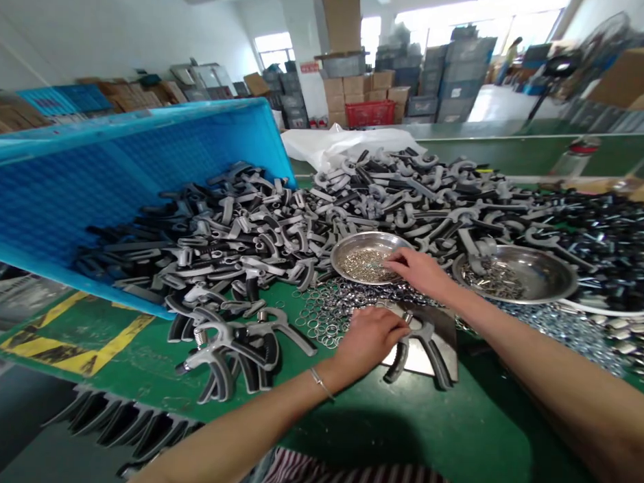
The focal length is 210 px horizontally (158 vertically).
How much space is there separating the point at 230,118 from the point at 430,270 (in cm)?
70.9

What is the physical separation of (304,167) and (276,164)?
59.9 centimetres

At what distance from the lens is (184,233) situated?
0.55m

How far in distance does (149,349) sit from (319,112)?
462.3cm

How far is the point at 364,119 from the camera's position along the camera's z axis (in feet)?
10.31

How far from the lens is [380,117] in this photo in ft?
10.10

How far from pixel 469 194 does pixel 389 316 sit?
19.53 inches

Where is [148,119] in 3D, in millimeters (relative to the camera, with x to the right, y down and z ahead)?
(-264, -250, 376)

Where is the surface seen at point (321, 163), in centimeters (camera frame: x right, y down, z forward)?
(0.7, -43.5, 93.5)

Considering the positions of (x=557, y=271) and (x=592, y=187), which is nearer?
(x=557, y=271)

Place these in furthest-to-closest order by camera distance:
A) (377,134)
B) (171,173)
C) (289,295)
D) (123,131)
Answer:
1. (377,134)
2. (171,173)
3. (289,295)
4. (123,131)

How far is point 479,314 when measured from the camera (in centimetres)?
24.8

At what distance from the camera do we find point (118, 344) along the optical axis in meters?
0.47

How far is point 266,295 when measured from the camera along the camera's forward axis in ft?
1.67

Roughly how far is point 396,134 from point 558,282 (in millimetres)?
950

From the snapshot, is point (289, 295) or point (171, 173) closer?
point (289, 295)

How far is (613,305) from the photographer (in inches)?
13.00

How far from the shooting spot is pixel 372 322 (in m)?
0.31

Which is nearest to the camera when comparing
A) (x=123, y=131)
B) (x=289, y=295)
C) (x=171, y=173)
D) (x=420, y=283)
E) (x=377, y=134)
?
(x=420, y=283)

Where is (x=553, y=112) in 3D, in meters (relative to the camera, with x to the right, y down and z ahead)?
(1.783, -1.330, 1.520)

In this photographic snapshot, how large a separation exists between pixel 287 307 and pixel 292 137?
111.9 centimetres

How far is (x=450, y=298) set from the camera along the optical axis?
27.7 centimetres

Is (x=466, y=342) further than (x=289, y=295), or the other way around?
(x=289, y=295)
